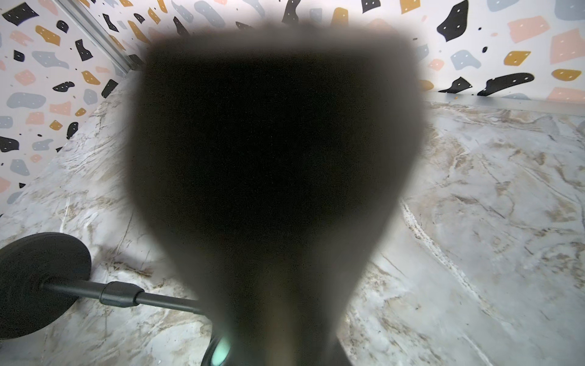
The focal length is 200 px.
[request] Which is closer: the spot at pixel (467, 233), the spot at pixel (98, 169)?
[reply] spot at pixel (467, 233)
[request] Tell me the distance from the viewpoint to the spot at pixel (395, 270). [inches] Number only.
[reply] 9.0
[request] How far is the spot at pixel (224, 26) from me, looking through this camera? [inches] Number only.
[reply] 15.8
[request] Estimate depth: the spot at pixel (50, 310). [inches] Number only.
[reply] 10.4
[request] Which one is closer to the lens, the spot at pixel (166, 305) or the spot at pixel (393, 25), in this image?
[reply] spot at pixel (166, 305)
